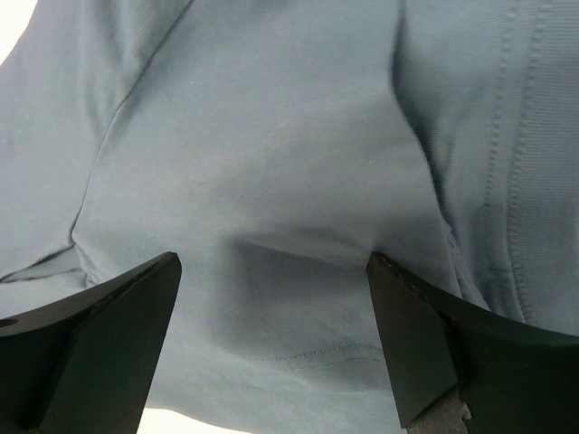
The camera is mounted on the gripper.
Measure how far the cloth at (271, 199) and the spot at pixel (396, 382) are from each other.
Answer: 83 millimeters
Measure how far the spot at pixel (301, 226) and the spot at pixel (346, 419) are from each other.
Answer: 109 millimeters
Measure how far the spot at pixel (555, 203) and the spot at pixel (114, 377) are from each other.
Answer: 141 millimeters
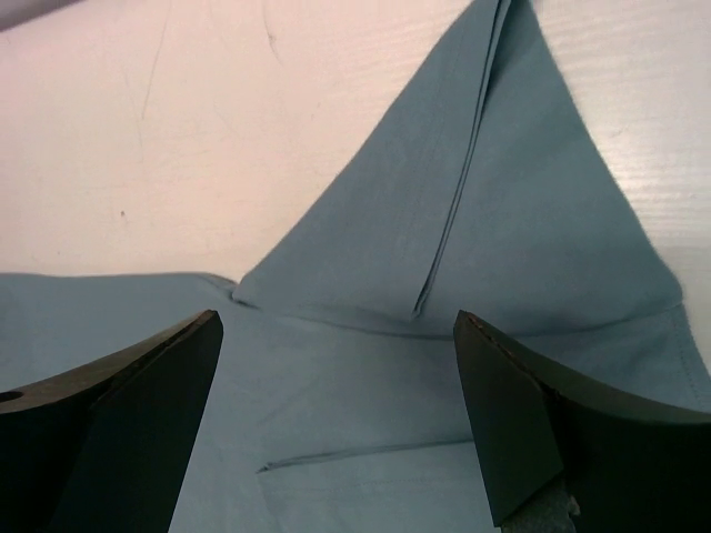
Measure how far the spot at pixel (481, 241) and the sleeve at (478, 222) are from each other.
Answer: 10 millimeters
Measure how far the spot at pixel (666, 51) and the spot at pixel (1, 350) are from each other.
Answer: 553 millimeters
Measure how far the spot at pixel (369, 261) and the spot at pixel (113, 79) are from each other.
Answer: 247 millimeters
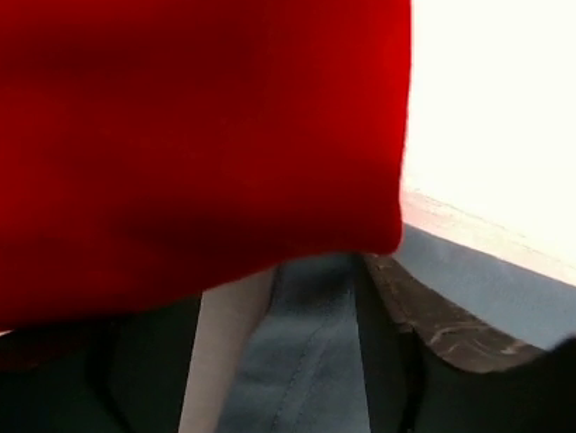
Measure how far the spot at pixel (215, 350) and the spot at pixel (571, 52) are from each other.
Answer: 127 millimeters
Measure how far the spot at pixel (305, 367) and the spot at pixel (552, 317) are from each other.
Answer: 74 millimeters
Measure how far the spot at pixel (564, 238) and the spot at pixel (528, 239) are from each other.
Answer: 10 millimeters
